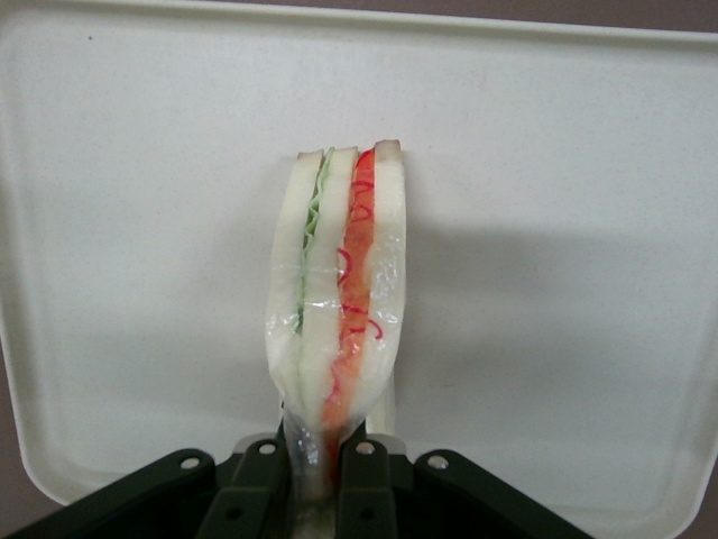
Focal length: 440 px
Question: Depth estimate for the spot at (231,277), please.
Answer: Close to 22.2cm.

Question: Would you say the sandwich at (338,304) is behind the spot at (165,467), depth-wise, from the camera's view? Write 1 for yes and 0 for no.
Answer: 1

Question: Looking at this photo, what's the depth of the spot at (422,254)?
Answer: The camera is 21.5cm from the spot at (422,254).

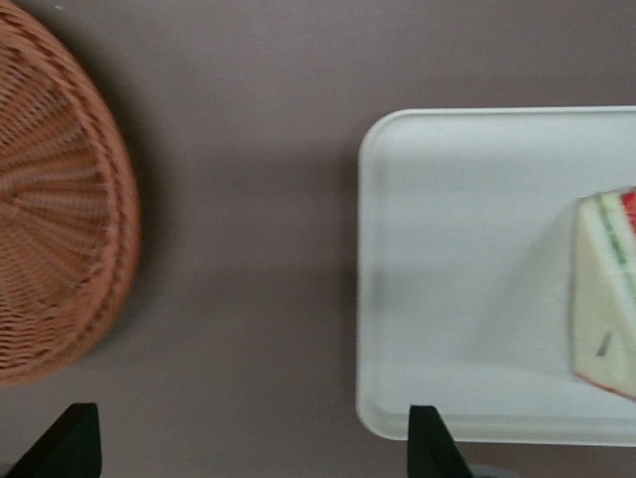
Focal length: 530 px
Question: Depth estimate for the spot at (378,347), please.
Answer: Close to 41.9cm.

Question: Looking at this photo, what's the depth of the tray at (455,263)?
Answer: The camera is 39.5cm from the tray at (455,263).

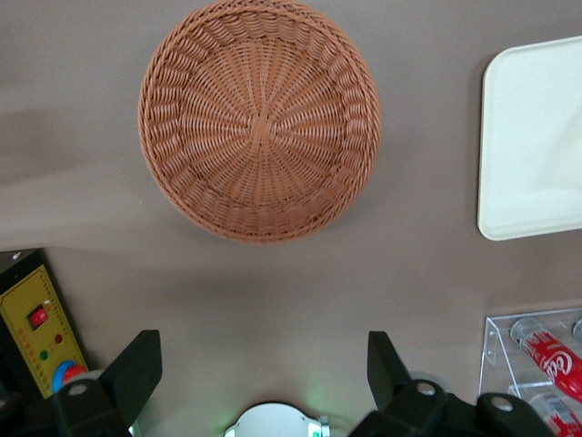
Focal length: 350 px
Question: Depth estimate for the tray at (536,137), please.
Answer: Close to 48.4cm.

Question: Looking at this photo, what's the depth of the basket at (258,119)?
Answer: The camera is 45.9cm from the basket at (258,119).

